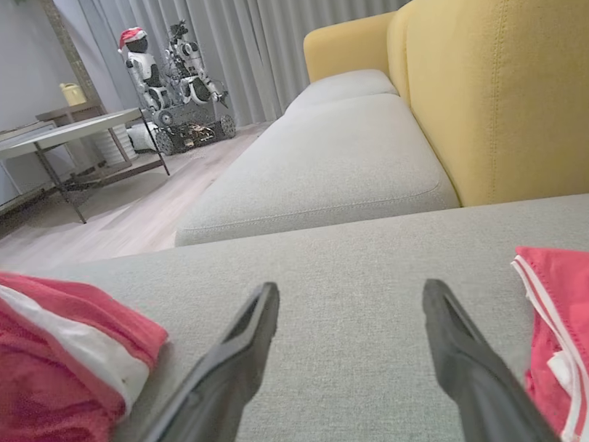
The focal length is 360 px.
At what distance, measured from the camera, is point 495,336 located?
0.764 feet

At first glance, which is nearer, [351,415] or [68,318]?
[351,415]

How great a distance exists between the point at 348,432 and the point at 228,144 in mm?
3267

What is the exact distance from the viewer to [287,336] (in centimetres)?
29.1

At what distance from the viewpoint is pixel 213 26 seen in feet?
12.09

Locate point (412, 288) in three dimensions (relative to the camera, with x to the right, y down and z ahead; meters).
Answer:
(0.105, 0.059, 0.303)

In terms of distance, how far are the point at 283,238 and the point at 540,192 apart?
396 mm

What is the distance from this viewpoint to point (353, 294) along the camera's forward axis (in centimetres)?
31.7

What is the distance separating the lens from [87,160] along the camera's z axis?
3.35m

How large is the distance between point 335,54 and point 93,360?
9.584 feet

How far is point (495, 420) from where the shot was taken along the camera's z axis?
0.192 ft

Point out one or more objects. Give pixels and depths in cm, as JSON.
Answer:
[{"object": "garment", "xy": [26, 366], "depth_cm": 21.7}, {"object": "cushion", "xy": [352, 249], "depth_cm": 39.5}]

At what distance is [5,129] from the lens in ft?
9.44

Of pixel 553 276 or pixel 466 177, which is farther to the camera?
pixel 466 177

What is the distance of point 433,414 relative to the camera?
197 mm

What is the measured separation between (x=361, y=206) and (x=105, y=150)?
329.8 centimetres

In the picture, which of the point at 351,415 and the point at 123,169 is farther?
the point at 123,169

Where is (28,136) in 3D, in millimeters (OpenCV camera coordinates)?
(-1724, -542, 2617)
